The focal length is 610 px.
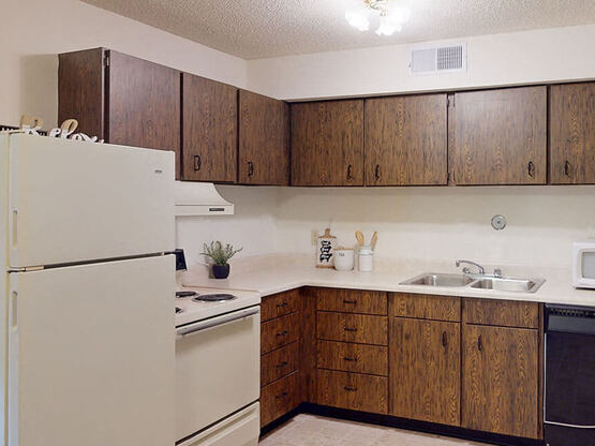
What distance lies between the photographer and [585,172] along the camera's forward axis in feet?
11.7

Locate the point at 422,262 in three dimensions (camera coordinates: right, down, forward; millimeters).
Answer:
(893, 278, 4320)

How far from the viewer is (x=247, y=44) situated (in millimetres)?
4011

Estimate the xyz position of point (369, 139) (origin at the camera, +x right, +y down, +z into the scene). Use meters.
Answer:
(0.49, -0.57, 4.14)

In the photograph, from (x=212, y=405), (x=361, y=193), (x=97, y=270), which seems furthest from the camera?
(x=361, y=193)

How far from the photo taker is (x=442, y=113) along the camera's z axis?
3.92 metres

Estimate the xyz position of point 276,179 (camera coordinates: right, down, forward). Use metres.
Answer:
(-0.15, -0.30, 4.25)

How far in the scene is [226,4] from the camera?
125 inches

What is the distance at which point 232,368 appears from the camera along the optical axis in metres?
3.11

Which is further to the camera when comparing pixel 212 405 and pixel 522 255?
pixel 522 255

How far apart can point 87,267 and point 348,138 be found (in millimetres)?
2428

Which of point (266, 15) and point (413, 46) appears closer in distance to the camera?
point (266, 15)

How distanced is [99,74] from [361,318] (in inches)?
82.5

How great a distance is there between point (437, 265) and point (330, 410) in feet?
4.06

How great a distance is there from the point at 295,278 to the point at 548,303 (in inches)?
61.5

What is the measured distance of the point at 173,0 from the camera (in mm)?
3135

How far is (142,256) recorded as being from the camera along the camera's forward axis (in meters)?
2.45

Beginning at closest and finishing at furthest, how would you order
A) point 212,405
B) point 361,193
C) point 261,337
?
1. point 212,405
2. point 261,337
3. point 361,193

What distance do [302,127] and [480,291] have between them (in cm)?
172

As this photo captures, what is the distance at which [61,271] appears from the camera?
2070 mm

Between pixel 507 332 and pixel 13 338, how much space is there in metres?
2.57

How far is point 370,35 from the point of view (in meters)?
3.81
